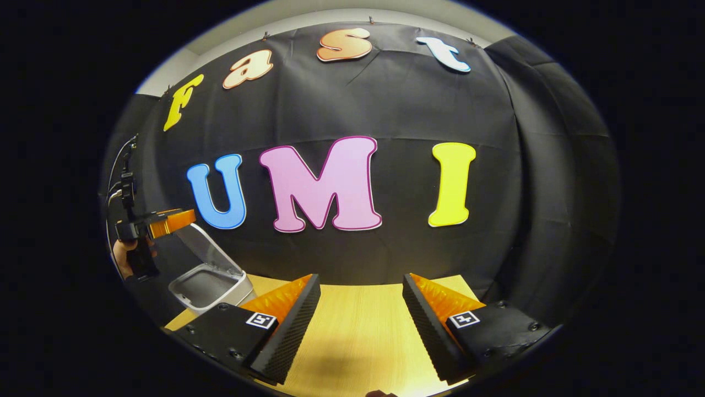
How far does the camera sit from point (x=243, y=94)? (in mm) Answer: 419mm
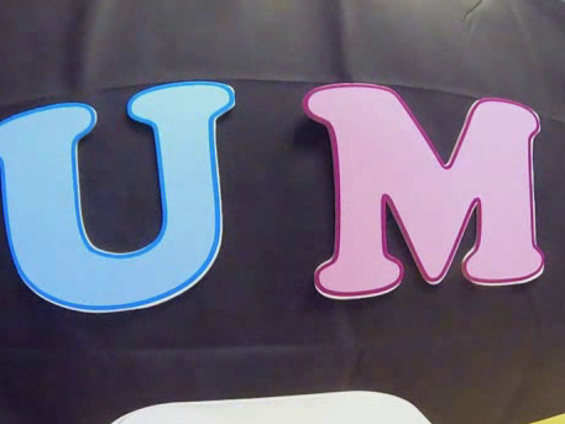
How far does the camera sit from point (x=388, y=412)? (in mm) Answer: 213mm
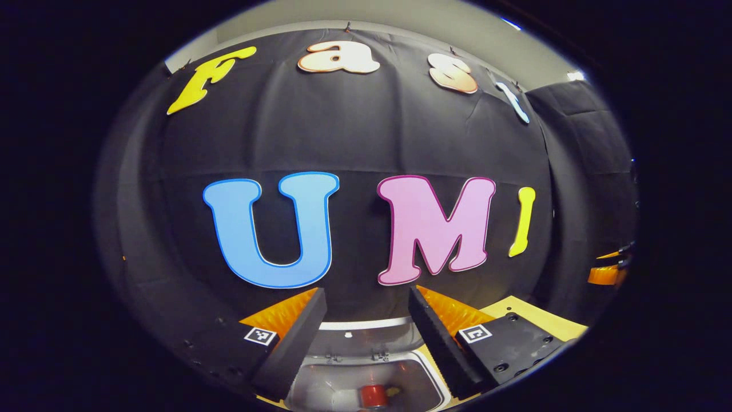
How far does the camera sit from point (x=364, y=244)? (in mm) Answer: 417mm
